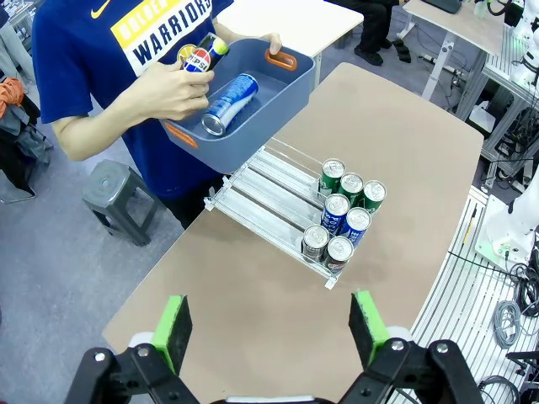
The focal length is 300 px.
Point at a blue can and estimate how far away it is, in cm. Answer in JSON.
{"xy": [228, 91], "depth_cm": 53.2}
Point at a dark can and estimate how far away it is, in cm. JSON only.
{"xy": [201, 57], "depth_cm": 45.6}
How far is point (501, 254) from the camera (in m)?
0.78
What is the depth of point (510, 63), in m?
1.28
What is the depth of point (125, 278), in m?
1.58
